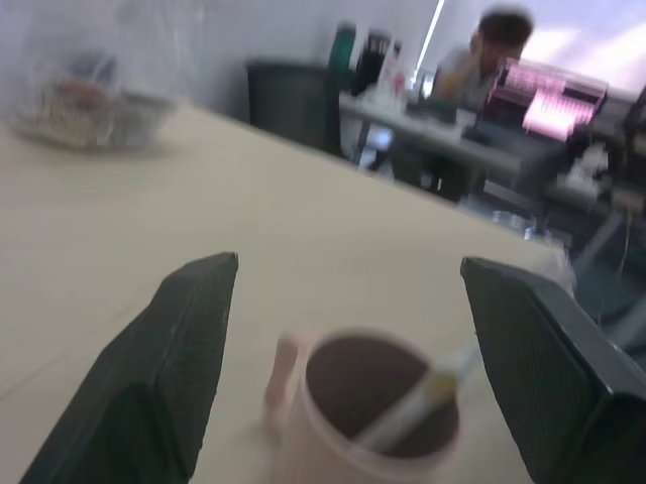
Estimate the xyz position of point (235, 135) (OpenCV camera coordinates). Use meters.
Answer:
(-0.172, -0.213, 0.785)

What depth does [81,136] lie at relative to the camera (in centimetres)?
52.3

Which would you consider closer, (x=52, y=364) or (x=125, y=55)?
(x=52, y=364)

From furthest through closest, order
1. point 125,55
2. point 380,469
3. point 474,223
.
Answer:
point 474,223
point 125,55
point 380,469

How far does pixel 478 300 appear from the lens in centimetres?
9.4

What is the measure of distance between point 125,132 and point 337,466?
515 mm

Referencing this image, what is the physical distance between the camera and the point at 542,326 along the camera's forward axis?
0.068m

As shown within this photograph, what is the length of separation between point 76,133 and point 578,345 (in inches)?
23.94

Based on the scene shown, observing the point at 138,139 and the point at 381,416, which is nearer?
the point at 381,416

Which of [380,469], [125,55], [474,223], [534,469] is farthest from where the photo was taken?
[474,223]

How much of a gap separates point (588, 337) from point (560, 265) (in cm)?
64.7

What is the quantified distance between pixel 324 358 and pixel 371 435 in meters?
0.041

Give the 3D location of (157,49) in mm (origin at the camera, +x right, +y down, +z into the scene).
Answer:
(-204, -240, 488)

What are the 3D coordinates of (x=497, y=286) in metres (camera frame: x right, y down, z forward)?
(0.037, 0.009, 0.084)

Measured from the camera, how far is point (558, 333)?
6.5 cm

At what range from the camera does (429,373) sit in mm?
190

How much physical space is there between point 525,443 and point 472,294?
36 mm

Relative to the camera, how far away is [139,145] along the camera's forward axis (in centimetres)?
55.6

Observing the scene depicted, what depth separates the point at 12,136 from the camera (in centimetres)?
49.7

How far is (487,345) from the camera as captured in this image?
0.088 meters

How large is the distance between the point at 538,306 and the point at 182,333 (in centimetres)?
6.2

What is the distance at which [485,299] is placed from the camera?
90 mm

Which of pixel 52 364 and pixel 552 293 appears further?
pixel 52 364
